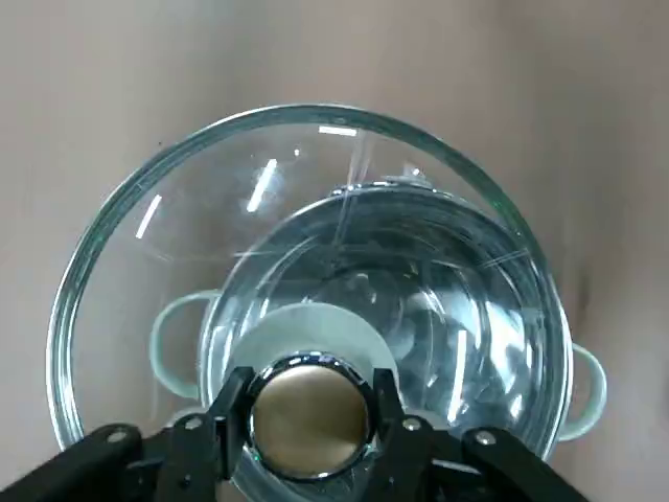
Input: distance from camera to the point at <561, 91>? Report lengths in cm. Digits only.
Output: 39.1
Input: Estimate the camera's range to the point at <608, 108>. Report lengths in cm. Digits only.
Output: 39.5
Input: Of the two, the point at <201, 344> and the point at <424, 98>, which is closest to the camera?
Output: point at <201, 344>
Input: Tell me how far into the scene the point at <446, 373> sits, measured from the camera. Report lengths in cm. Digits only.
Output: 22.0
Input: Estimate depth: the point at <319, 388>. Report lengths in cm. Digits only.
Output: 13.0
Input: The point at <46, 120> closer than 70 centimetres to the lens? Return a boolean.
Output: true
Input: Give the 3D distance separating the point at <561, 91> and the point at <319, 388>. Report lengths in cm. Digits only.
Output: 40.0
